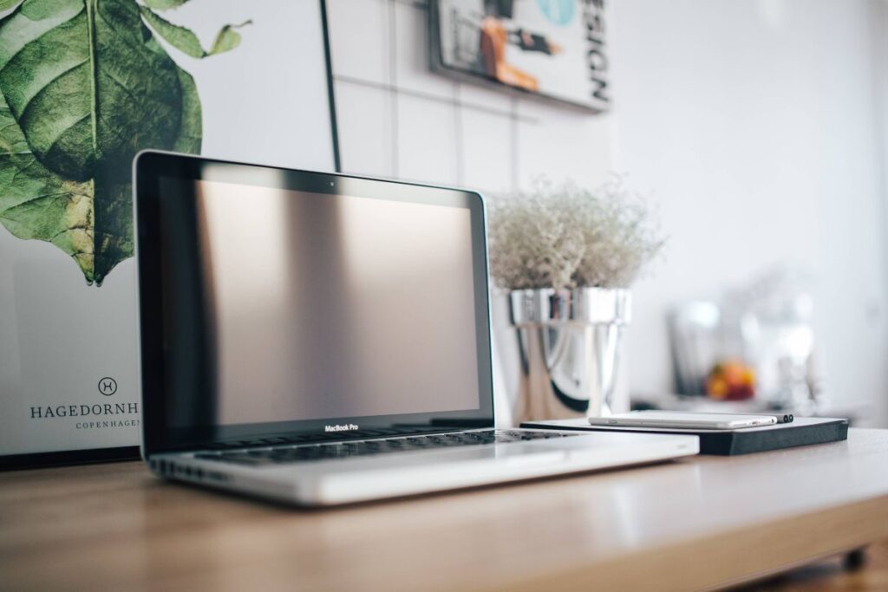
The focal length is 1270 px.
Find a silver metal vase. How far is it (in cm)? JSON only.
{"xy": [564, 352], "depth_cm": 123.7}
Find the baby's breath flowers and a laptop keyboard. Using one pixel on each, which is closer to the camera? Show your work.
Baby's breath flowers: at (571, 236), depth ≈ 123.1 cm
Laptop keyboard: at (373, 445), depth ≈ 94.6 cm
Comparison: 94.6 < 123.1
Closer: laptop keyboard
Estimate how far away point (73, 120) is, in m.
1.096
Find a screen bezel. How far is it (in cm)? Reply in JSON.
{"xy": [306, 183], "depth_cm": 102.4}
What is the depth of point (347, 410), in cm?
102.0
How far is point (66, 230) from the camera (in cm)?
108.2
